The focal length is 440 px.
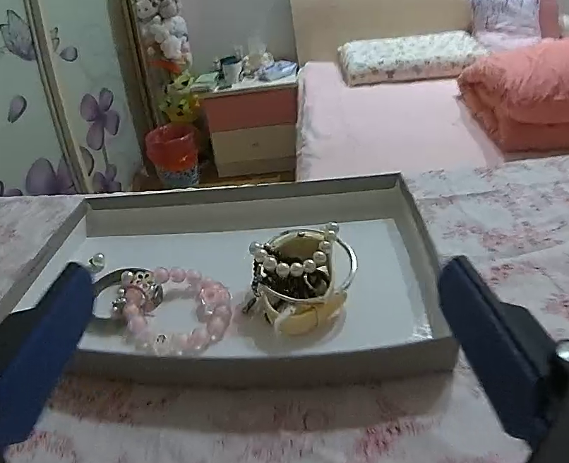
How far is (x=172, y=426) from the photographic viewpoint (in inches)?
9.40

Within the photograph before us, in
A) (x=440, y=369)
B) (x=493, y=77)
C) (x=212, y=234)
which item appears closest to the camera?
(x=440, y=369)

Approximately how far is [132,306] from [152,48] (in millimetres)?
2001

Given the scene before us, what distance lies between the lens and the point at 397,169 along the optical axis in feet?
3.708

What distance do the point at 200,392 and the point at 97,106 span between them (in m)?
1.813

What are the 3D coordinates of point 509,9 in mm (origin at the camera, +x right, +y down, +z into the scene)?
(1147, -1039, 1757)

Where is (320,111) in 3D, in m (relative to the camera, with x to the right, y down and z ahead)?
(0.132, -0.436, 1.550)

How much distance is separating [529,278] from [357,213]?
170 millimetres

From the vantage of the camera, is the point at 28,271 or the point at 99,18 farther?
the point at 99,18

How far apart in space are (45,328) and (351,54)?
1952 mm

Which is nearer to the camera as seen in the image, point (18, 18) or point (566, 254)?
point (566, 254)

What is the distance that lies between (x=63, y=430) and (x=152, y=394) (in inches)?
2.56

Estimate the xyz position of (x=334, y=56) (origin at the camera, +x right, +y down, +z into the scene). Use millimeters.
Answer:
(260, -868, 2052)

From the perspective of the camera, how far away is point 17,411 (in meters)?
0.070

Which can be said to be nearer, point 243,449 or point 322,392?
point 243,449

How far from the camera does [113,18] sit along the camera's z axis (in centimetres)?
188.0

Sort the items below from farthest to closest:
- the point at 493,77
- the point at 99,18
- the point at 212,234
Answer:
the point at 99,18 → the point at 493,77 → the point at 212,234

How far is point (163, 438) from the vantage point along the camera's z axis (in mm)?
231

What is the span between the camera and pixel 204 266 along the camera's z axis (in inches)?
14.64

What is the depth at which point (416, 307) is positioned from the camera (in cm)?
29.8

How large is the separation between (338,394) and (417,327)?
0.239 ft

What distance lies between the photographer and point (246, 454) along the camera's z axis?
0.725 feet

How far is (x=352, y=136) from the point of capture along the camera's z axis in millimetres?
1331
